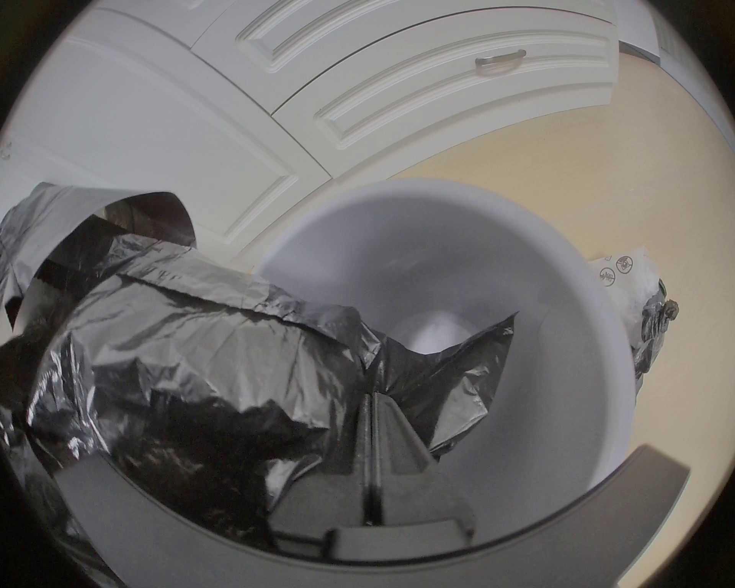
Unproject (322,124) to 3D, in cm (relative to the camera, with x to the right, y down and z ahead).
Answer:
(-7.7, -29.4, 27.4)

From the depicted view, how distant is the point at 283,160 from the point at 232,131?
0.11 metres

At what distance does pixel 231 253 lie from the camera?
1.715 feet

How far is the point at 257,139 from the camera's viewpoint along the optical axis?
268mm

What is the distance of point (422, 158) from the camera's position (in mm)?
378

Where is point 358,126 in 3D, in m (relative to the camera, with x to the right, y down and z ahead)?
(-0.015, -0.301, 0.291)

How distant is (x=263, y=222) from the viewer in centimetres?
45.3

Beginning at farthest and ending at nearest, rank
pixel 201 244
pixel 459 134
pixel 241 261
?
pixel 241 261
pixel 201 244
pixel 459 134

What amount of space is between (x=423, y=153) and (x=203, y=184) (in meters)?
0.47

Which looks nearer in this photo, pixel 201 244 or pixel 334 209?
pixel 334 209

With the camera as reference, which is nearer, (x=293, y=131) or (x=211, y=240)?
(x=293, y=131)

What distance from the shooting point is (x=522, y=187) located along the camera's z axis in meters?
0.27

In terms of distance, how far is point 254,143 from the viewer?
0.895ft

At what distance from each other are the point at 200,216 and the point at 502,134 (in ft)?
2.34

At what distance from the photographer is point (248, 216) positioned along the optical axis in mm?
424

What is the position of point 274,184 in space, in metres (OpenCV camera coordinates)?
(-0.198, -0.234, 0.366)

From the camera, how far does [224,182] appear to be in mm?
322

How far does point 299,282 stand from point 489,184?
1.208 feet

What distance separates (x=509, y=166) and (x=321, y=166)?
0.37 meters

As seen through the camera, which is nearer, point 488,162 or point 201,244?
point 488,162

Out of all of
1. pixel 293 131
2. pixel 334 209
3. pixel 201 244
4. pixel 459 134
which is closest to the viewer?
pixel 334 209

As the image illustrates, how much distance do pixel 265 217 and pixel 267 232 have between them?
0.212ft

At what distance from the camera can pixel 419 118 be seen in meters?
0.28
